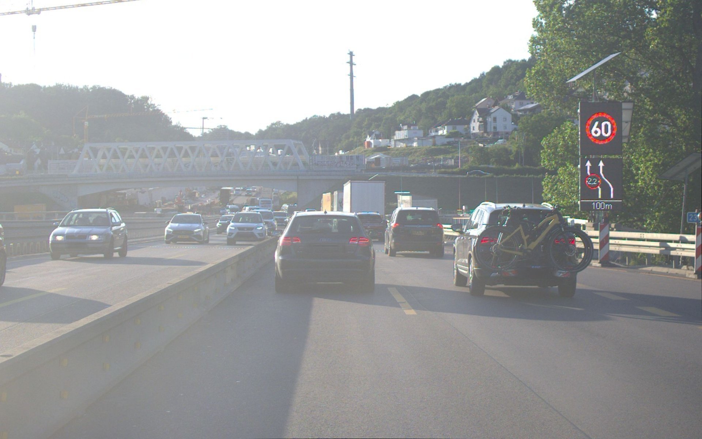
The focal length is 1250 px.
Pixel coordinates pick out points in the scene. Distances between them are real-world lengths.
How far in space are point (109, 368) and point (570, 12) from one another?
66.2 metres

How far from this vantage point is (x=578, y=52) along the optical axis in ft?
240

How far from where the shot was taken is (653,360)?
12.5m

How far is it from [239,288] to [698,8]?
168 feet

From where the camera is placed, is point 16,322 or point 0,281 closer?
point 16,322

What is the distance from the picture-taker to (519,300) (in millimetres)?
20451

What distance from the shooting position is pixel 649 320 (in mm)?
17203

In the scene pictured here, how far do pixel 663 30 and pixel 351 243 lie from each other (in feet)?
161

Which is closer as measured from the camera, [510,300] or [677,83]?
[510,300]

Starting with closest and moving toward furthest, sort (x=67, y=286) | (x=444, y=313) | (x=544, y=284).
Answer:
(x=444, y=313) < (x=544, y=284) < (x=67, y=286)

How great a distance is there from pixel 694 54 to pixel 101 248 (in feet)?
160

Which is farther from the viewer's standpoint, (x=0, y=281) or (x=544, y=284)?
(x=0, y=281)

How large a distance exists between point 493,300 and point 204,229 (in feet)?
129

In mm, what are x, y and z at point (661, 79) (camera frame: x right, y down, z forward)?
(18440, -7911, 73909)

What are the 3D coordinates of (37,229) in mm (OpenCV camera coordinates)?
(-10256, 463, 41310)

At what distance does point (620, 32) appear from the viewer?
73.8m

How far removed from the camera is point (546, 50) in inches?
3052

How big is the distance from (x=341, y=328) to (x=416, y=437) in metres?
7.22

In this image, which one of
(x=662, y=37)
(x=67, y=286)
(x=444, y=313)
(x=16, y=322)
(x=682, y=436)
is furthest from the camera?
(x=662, y=37)

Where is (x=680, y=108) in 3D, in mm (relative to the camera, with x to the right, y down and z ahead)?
(19416, -6186, 73193)

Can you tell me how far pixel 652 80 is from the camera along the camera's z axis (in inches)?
2949

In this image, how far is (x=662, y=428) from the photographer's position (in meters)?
8.64

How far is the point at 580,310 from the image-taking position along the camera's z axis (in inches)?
739
